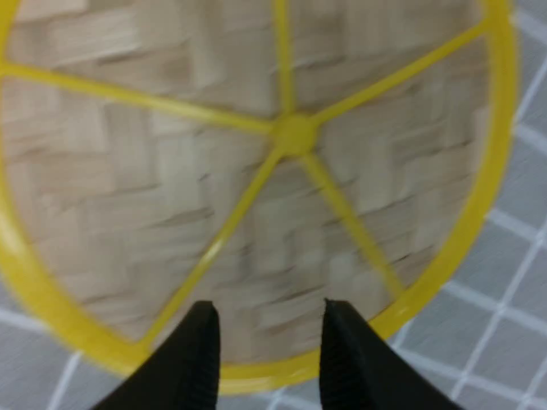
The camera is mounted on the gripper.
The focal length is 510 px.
I'm trying to tell which is farther from the camera, point (482, 181) or point (72, 323). Answer in JSON.
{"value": "point (482, 181)"}
I'd like the distance from the camera to point (73, 262). I need it in inches. Answer in JSON.
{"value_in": 7.2}
From this vantage point, how far off is point (101, 314)? I need it in inches. Answer in JSON.
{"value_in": 7.5}
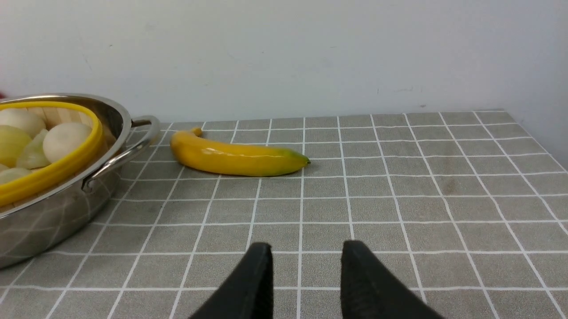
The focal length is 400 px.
I'm trying to tell which is farther from the camera, point (372, 132) or point (371, 293). Answer in JSON.
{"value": "point (372, 132)"}
I'd like the distance from the camera to point (174, 194). I need it in inches. Answer in JSON.
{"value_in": 17.4}
From this vantage point, how far off is point (230, 153)? I need it in inches. Answer in JSON.
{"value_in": 17.8}
